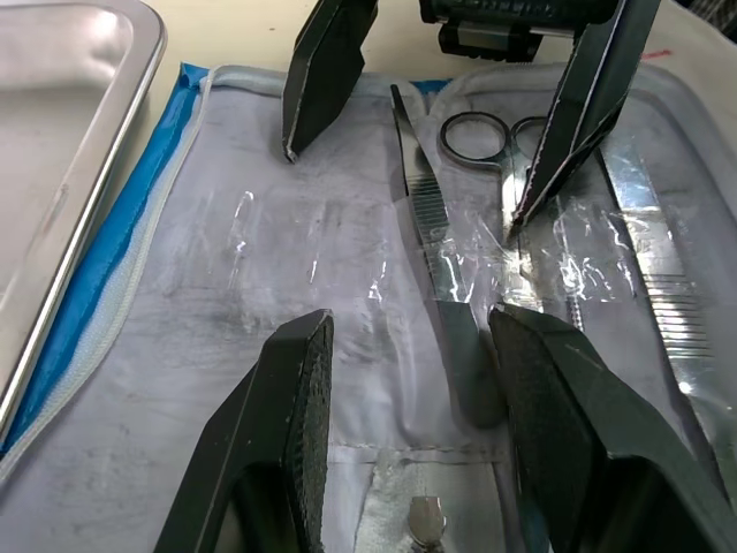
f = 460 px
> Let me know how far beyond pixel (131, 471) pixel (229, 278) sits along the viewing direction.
approximately 2.6cm
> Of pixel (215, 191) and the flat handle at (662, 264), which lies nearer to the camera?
the flat handle at (662, 264)
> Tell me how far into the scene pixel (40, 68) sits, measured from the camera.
approximately 18.9cm
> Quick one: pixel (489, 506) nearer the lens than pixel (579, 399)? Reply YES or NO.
NO
